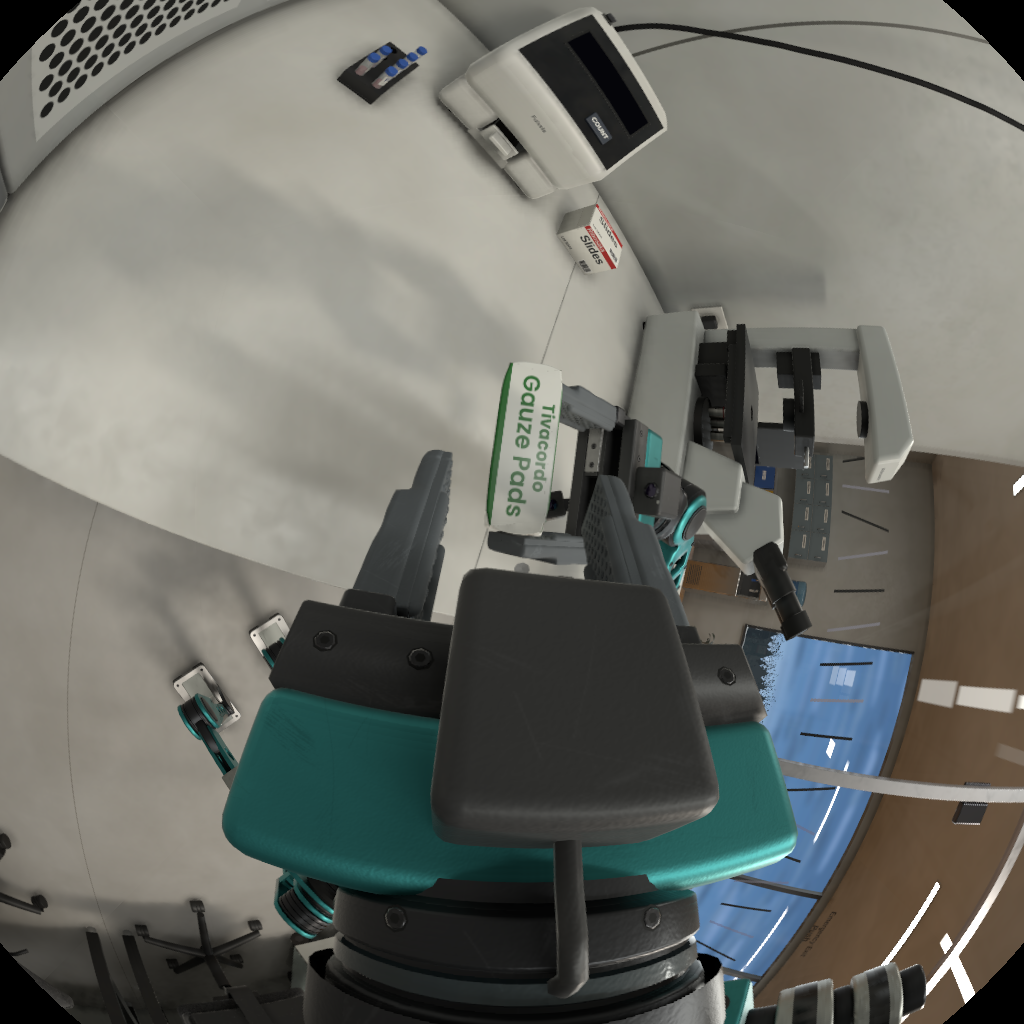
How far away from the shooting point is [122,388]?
0.183 meters

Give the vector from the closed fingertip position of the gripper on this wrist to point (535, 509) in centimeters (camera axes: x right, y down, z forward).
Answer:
(0.6, 0.7, -0.3)

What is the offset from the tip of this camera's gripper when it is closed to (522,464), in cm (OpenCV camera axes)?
(0.1, -1.1, -0.3)

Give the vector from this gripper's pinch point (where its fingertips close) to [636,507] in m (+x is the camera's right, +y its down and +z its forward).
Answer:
(0.079, 0.005, 0.101)

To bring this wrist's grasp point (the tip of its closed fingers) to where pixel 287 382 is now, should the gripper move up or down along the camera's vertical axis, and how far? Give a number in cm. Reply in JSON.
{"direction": "up", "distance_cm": 10.1}

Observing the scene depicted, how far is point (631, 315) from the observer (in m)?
0.775

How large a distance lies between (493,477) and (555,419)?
0.034m

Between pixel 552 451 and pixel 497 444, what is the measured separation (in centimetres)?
2.2

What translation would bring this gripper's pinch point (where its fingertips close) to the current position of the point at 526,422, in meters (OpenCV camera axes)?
(0.002, -0.027, -0.003)

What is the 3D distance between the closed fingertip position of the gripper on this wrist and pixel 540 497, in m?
0.008

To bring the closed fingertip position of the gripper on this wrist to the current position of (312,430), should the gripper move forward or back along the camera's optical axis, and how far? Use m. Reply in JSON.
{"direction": "forward", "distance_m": 0.157}

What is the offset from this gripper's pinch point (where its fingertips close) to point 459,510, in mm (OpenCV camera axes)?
(-64, 6, 302)

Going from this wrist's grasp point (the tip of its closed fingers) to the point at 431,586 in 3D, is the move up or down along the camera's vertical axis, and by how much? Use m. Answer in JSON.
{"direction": "down", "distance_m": 0.031}

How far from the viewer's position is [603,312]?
26.72 inches

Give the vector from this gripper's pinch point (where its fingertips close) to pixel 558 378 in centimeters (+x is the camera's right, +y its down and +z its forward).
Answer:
(1.5, -4.6, -0.2)

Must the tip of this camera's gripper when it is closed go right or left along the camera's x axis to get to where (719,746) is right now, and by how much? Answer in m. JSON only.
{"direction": "right", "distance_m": 0.033}

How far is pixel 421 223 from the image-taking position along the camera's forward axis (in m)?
0.361

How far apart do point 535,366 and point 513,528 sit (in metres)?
0.066

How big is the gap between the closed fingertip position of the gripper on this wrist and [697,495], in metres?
0.247

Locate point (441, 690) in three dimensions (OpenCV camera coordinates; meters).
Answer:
(-0.012, 0.029, 0.062)
